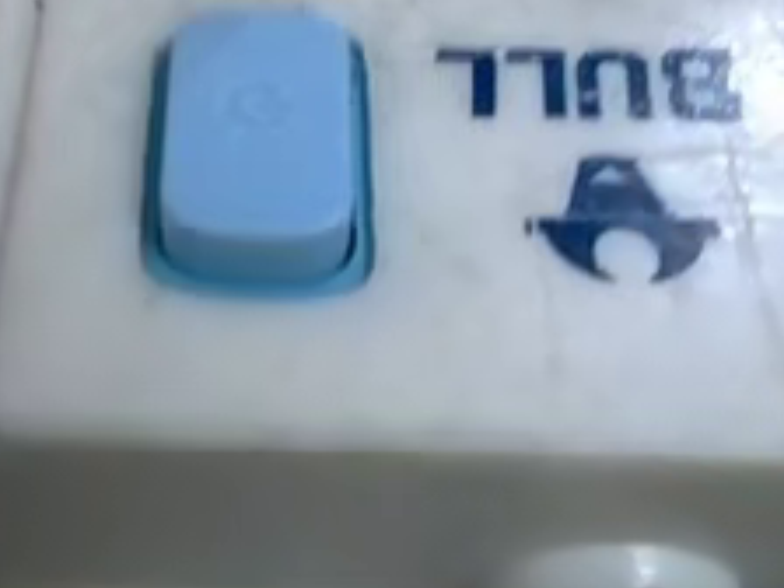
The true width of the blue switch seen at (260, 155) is 1.3 cm.
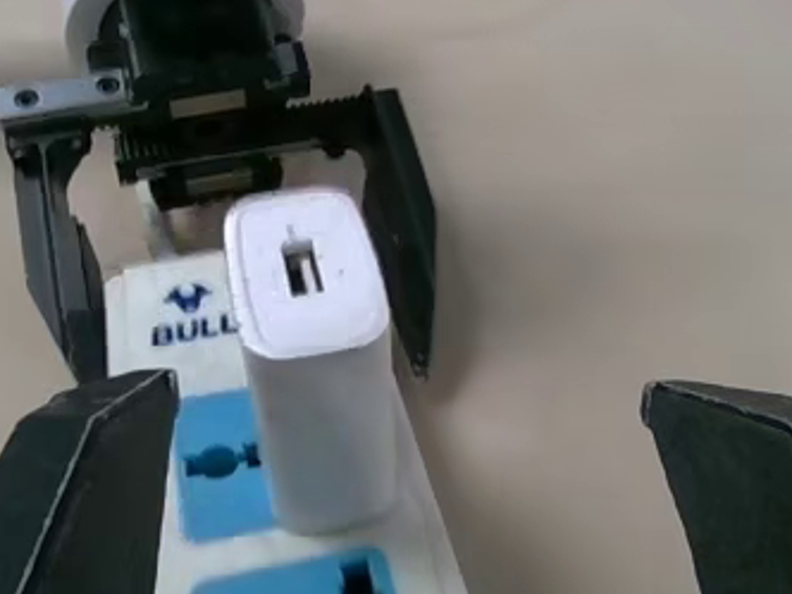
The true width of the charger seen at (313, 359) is 2.2 cm.
